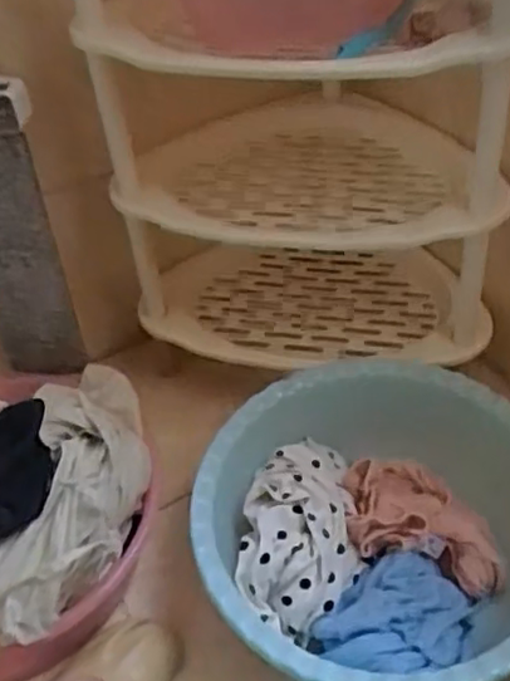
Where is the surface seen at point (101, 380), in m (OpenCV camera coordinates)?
(-0.177, 0.045, 0.870)

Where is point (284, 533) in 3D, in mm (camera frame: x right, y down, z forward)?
(31, 195, 770)

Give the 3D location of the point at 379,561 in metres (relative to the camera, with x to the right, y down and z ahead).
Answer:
(0.130, 0.227, 0.780)

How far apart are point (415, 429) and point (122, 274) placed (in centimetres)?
45.3

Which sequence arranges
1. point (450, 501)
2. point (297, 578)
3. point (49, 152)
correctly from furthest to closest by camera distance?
1. point (49, 152)
2. point (450, 501)
3. point (297, 578)

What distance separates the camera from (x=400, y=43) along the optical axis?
75.1 centimetres

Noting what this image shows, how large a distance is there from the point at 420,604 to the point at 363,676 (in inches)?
4.77

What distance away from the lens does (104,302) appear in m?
1.07

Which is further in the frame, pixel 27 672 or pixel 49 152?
pixel 49 152

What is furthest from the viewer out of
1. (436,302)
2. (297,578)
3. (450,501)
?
(436,302)

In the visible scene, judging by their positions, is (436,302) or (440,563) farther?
(436,302)

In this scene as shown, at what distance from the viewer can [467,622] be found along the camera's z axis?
0.75 meters

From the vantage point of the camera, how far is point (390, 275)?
1095mm

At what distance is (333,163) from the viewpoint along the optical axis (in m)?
0.97

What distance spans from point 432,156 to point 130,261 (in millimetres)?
432

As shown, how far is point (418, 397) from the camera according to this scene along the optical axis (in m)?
0.87

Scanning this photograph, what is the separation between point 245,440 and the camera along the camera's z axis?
844 millimetres

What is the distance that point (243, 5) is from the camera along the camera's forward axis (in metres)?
0.78

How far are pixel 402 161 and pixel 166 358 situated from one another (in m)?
0.44

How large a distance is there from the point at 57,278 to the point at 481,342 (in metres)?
0.54

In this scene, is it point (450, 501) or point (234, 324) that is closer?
point (450, 501)

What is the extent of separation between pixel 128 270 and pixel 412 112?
45.0 centimetres

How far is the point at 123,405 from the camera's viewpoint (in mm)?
849
